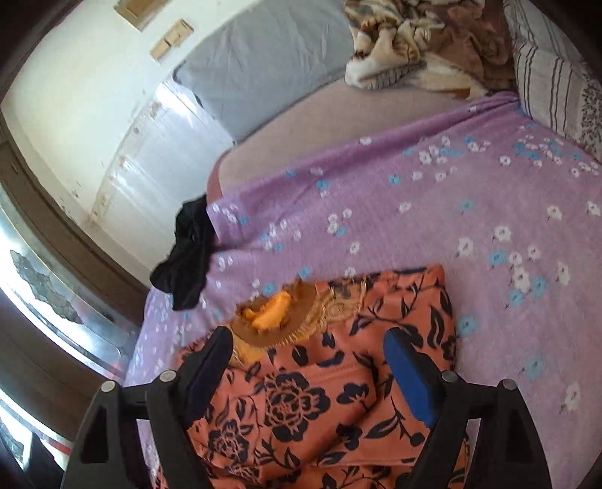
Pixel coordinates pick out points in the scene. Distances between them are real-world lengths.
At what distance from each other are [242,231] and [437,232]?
45.2 cm

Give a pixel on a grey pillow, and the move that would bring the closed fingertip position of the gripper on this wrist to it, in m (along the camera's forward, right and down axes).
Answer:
[263, 71], offset (0.303, -0.109, -0.534)

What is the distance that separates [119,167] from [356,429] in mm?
1176

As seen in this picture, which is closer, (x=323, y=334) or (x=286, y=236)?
(x=323, y=334)

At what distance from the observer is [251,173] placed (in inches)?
19.42

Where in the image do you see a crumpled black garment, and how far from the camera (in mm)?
[187, 256], 588 mm

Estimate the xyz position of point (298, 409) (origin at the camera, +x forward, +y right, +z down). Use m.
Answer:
(0.180, -0.006, 0.131)

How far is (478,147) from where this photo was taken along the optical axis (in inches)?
11.14

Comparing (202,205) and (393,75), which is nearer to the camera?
(393,75)

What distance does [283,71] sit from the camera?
0.430 metres

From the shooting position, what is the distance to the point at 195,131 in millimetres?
647

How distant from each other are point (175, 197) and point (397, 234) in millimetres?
900

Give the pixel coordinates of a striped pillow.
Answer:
(553, 67)

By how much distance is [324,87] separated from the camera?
1.446 feet

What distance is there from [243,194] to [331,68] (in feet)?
1.287

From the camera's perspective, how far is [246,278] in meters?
0.460

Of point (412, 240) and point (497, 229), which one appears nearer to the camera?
point (497, 229)

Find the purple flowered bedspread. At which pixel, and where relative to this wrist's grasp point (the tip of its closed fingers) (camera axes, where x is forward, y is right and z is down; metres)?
(432,210), offset (0.154, 0.178, -0.112)

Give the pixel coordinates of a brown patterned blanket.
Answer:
[421,45]

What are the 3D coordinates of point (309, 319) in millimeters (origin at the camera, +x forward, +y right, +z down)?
(289, 6, 71)

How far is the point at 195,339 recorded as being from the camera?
1.428 ft

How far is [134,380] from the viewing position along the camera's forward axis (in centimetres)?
51.0
